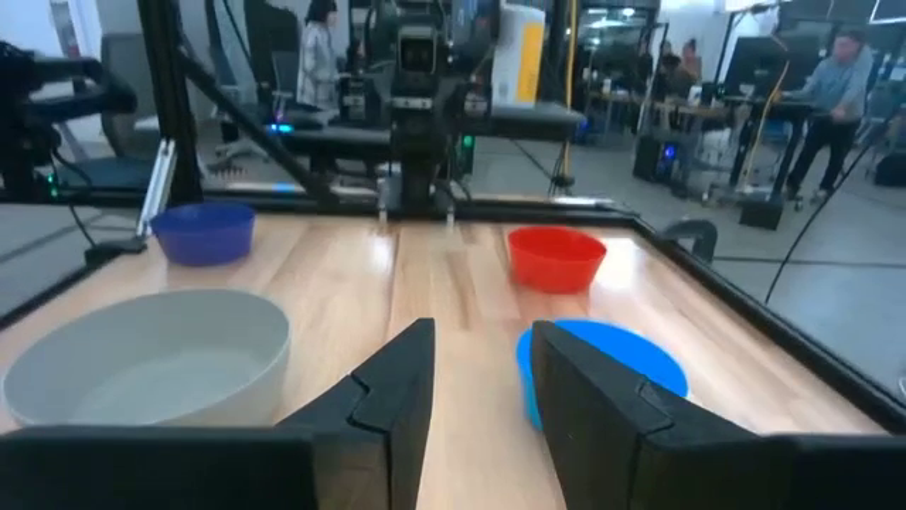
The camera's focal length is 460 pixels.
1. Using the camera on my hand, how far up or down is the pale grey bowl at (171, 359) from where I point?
Estimate: 14.3 cm down.
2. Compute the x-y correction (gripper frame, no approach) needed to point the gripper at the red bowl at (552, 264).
Move 10.5 cm right and 13.1 cm down.
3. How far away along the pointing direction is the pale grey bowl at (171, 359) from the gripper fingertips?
About 21.0 cm along the axis.
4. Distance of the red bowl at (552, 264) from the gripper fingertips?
Around 42.0 cm, I'd say.
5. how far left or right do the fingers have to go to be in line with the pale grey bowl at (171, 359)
My estimate is 22.7 cm left.
